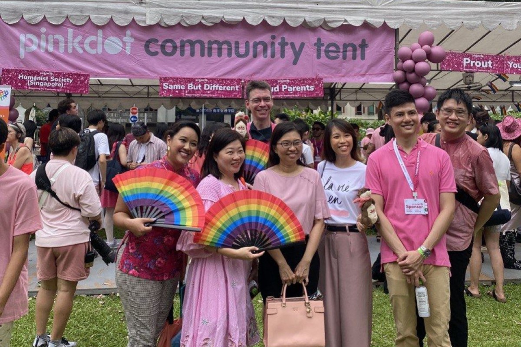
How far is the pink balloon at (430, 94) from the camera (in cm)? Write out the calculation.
Endpoints: (430, 85), (430, 101)
Real size ≈ 24.0 cm
Size in the image = 101 - 85 = 16 px
Focal length ≈ 430 px
Distance = focal length * real size / size in the image = 430 * 24.0 / 16 = 645.0 cm
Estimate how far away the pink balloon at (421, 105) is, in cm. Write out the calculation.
Endpoints: (420, 97), (424, 112)
Real size ≈ 23.8 cm
Size in the image = sqrt((424 - 420)^2 + (112 - 97)^2) = 16 px
Distance = focal length * real size / size in the image = 430 * 23.8 / 16 = 639.6 cm
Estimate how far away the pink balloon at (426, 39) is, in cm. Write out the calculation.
Endpoints: (418, 38), (434, 38)
Real size ≈ 25.8 cm
Size in the image = 434 - 418 = 16 px
Distance = focal length * real size / size in the image = 430 * 25.8 / 16 = 693.4 cm
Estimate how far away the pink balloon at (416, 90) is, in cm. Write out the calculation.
Endpoints: (408, 90), (424, 90)
Real size ≈ 24.5 cm
Size in the image = 424 - 408 = 16 px
Distance = focal length * real size / size in the image = 430 * 24.5 / 16 = 658.4 cm
